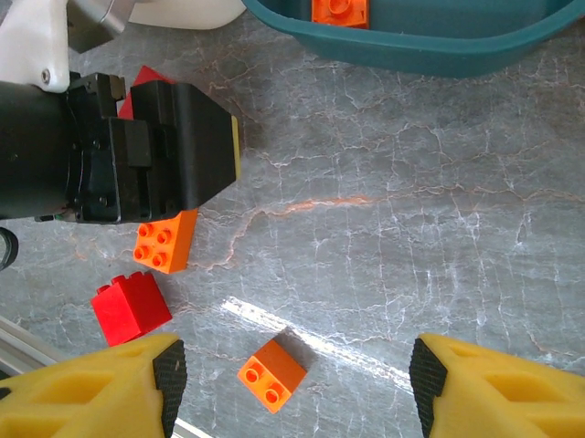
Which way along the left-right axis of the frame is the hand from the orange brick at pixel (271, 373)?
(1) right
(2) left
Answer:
1
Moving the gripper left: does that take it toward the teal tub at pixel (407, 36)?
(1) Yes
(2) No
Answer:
2
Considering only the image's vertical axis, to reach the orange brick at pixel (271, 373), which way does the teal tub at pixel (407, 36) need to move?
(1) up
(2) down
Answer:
2
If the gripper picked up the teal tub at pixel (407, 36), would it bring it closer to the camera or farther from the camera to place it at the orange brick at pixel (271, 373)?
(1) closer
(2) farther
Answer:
2
